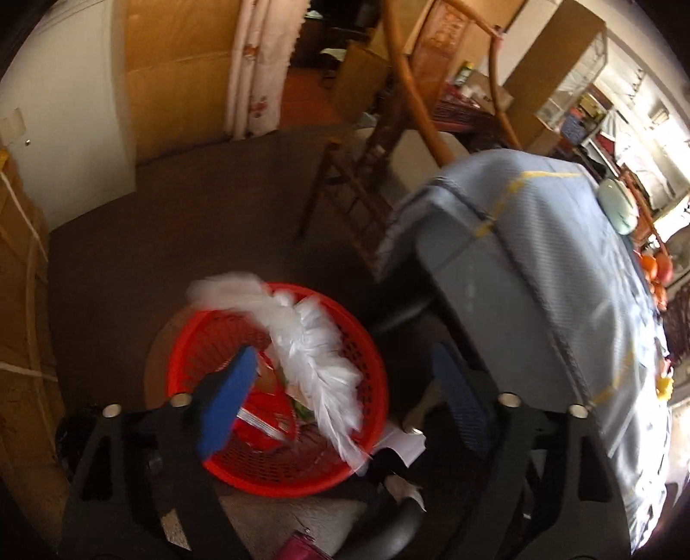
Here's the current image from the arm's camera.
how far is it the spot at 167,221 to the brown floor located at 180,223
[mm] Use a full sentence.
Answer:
The real-world distance between the spot at 167,221 and the brown floor located at 180,223 is approximately 62 millimeters.
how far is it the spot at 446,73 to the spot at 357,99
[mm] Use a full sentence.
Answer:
The real-world distance between the spot at 446,73 and the spot at 357,99 is approximately 1383 millimeters.
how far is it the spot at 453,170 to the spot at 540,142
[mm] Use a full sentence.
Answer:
The real-world distance between the spot at 453,170 and the spot at 540,142 is approximately 2647 millimeters.
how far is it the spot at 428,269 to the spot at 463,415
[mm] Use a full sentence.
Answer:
The real-world distance between the spot at 428,269 and the spot at 463,415 is approximately 167 millimeters.
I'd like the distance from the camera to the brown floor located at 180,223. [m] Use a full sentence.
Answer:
Measured from the camera, the brown floor located at 180,223 is 0.86 meters away.
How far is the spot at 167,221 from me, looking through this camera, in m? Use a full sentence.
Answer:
The range from the camera to the spot at 167,221 is 0.84 meters.
